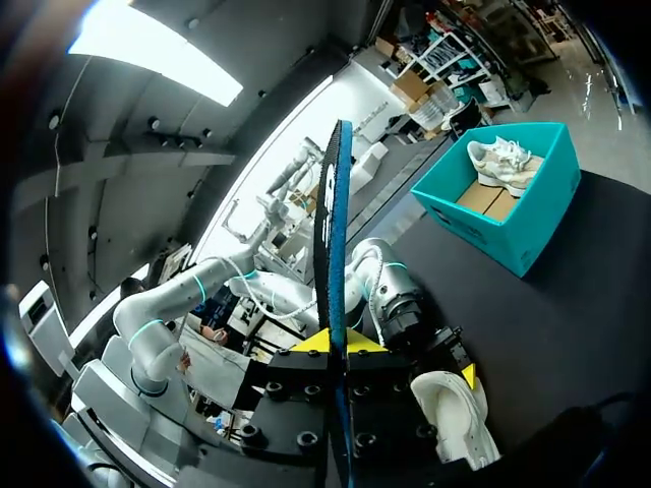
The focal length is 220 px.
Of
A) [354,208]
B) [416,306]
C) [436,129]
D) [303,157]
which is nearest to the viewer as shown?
[416,306]

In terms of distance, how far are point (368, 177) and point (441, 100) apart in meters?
1.55

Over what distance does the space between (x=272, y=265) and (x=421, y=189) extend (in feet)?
5.99

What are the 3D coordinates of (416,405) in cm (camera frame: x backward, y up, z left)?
(-5.9, -5.6, -2.8)

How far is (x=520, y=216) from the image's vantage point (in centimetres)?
22.7

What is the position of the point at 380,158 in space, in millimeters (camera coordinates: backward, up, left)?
(-2116, 991, -444)

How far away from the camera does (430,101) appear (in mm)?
1913

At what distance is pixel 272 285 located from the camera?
58.3cm

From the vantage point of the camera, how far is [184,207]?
13.960 ft

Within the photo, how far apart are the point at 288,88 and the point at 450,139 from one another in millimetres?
4247

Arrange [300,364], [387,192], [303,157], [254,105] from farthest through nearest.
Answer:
[254,105]
[303,157]
[387,192]
[300,364]

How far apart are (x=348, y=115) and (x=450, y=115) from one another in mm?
3478

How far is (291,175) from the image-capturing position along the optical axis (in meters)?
1.46

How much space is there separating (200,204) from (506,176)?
5641 mm

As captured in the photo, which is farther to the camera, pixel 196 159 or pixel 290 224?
pixel 290 224

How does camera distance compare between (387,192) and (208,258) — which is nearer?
(208,258)

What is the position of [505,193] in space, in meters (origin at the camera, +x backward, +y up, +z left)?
(-0.414, 0.146, -0.425)

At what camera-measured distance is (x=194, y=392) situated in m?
2.46

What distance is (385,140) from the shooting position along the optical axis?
3.84 m

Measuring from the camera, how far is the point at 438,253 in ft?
1.73

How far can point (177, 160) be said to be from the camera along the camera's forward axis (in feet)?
7.31

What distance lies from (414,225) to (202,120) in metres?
3.80

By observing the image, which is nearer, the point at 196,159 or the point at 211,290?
the point at 211,290
